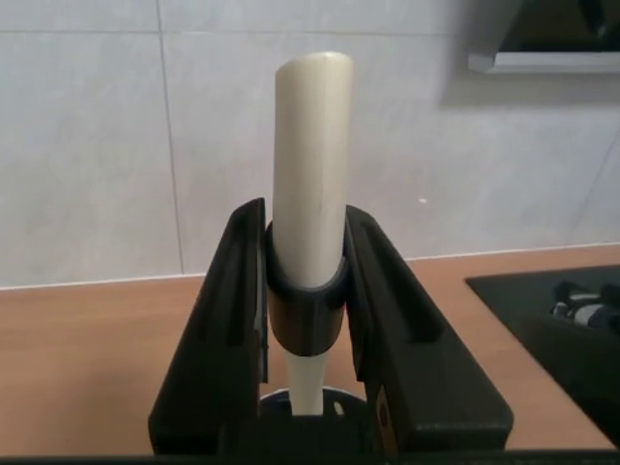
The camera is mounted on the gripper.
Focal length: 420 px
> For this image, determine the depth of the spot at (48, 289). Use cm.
67.0
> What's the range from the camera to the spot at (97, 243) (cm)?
71.0
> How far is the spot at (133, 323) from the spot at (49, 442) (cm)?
21.0
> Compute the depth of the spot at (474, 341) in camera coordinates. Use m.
0.706
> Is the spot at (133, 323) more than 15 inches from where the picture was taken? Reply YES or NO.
YES
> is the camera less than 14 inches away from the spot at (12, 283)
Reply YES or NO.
NO
